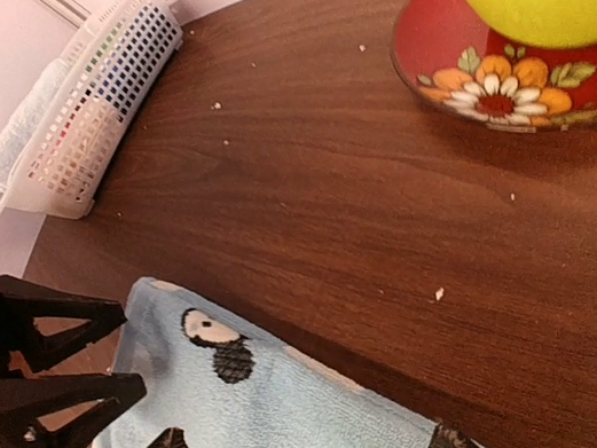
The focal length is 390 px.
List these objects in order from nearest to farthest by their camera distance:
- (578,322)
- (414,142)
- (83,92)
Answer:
(578,322) → (414,142) → (83,92)

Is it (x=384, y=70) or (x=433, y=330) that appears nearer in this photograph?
(x=433, y=330)

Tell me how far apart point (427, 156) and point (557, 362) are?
11.3 centimetres

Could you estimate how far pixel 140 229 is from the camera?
0.314 metres

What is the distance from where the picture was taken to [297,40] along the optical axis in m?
0.299

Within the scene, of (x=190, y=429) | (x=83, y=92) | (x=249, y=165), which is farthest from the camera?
(x=83, y=92)

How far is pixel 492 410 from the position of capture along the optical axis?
0.397ft

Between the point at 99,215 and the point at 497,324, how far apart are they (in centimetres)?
38.6

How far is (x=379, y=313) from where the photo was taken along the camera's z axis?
165 mm

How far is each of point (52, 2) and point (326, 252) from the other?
0.651 metres

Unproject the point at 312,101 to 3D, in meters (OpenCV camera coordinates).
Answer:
(0.009, -0.082, 0.252)

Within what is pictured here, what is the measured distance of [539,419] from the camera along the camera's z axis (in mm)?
109

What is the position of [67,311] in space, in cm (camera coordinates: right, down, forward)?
(-13.0, 4.7, 18.7)

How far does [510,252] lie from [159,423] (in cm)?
19.4

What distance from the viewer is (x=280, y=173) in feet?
0.788

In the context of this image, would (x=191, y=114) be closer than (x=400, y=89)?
No

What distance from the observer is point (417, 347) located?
0.149 metres

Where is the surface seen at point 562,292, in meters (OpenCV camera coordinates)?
(0.101, 0.025, 0.124)

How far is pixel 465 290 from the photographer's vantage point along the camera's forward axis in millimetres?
147

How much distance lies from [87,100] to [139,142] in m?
0.076

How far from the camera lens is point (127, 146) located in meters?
0.412

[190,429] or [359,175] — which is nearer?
[190,429]

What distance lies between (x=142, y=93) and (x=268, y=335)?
0.363 m
